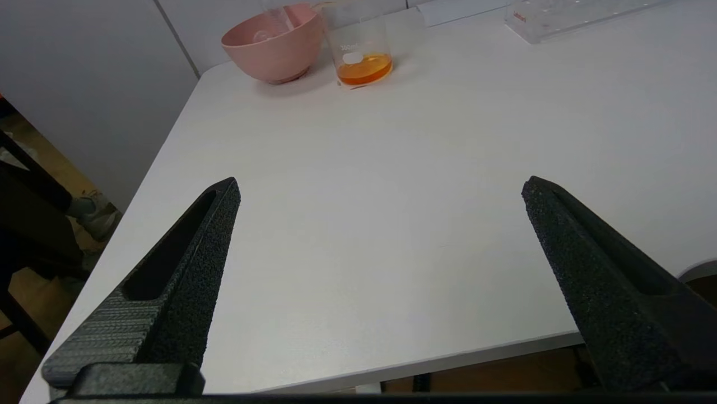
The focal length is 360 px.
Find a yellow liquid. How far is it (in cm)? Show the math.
Pixel: (359, 73)
Edges: (340, 80), (391, 59)
Apparent span = √((391 − 340)² + (80 − 59)²) = 55 px
Physical span ≈ 6.8 cm
Distance from the camera = focal length × physical span / apparent span = 360 × 6.8 / 55 = 44.5 cm
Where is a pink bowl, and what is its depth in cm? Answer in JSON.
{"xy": [275, 60], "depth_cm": 47.7}
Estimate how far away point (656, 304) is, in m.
0.07
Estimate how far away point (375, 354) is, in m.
0.21
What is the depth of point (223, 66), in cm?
63.1
